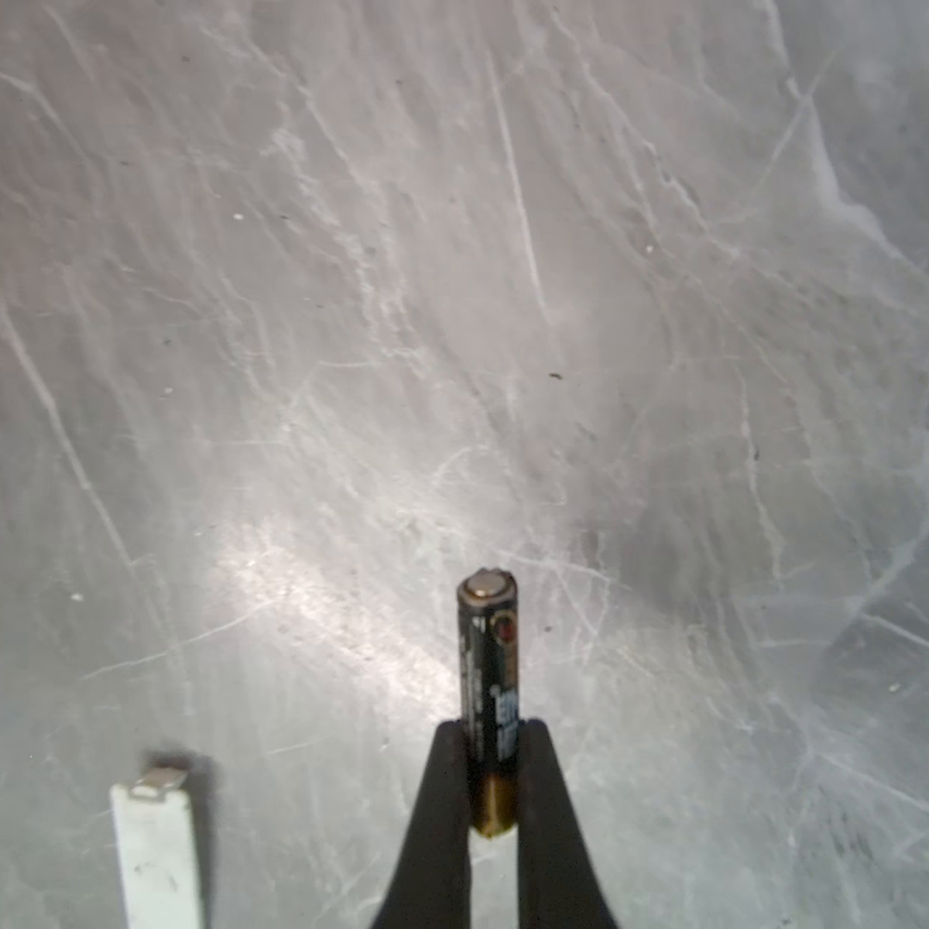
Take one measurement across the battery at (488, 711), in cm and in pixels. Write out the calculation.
True span: about 4.4 cm
Edge pixels: (487, 568), (490, 837)
Span in the image = sqrt((490 - 487)^2 + (837 - 568)^2) = 269 px
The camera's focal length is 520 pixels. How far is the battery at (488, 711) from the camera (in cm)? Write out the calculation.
Depth = focal length * true span / span in the image = 520 * 4.4 / 269 = 8.5 cm
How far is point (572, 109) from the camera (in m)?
0.137
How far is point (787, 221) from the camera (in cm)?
13.4
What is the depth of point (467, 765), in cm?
8.4
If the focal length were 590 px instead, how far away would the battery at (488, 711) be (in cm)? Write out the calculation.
Depth = focal length * true span / span in the image = 590 * 4.4 / 269 = 9.7 cm
